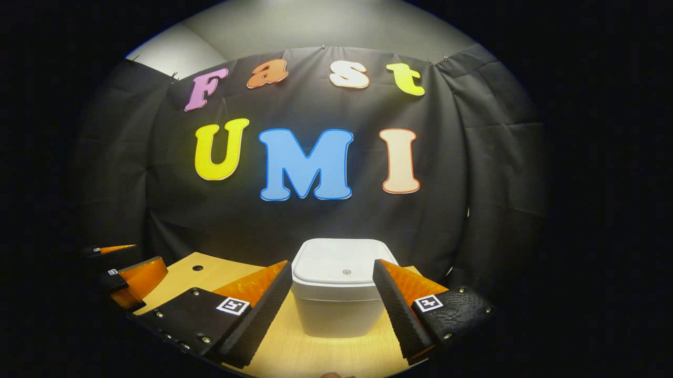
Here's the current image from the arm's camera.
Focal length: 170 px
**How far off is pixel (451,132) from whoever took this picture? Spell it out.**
Sixty-one centimetres

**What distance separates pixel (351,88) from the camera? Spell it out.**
Fifty-nine centimetres

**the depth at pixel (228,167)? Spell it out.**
Fifty-eight centimetres

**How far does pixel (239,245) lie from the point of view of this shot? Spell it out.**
Sixty-two centimetres

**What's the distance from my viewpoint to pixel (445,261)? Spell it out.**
Sixty-four centimetres

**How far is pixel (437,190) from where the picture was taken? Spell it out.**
Sixty-three centimetres

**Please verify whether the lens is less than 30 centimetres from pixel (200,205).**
No

